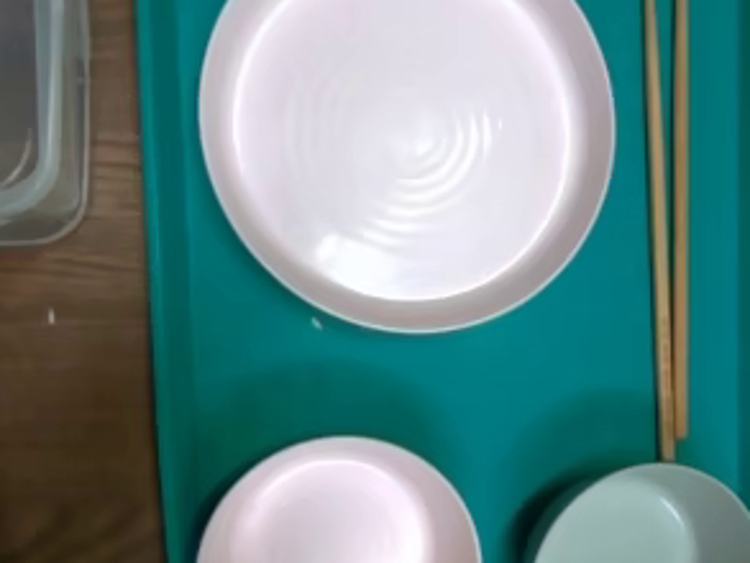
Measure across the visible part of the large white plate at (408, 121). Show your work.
Actual size ≈ 18.5 cm
Edge pixels: (200, 133), (613, 133)
Size in the image = 613 - 200 = 413 px
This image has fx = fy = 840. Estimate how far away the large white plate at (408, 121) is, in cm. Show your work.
Depth = focal length * actual size / size in the image = 840 * 18.5 / 413 = 37.6 cm
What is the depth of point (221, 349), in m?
0.374
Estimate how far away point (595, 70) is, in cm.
38.2
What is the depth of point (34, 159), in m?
0.347
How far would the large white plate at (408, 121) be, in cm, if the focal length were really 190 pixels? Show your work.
Depth = focal length * actual size / size in the image = 190 * 18.5 / 413 = 8.5 cm
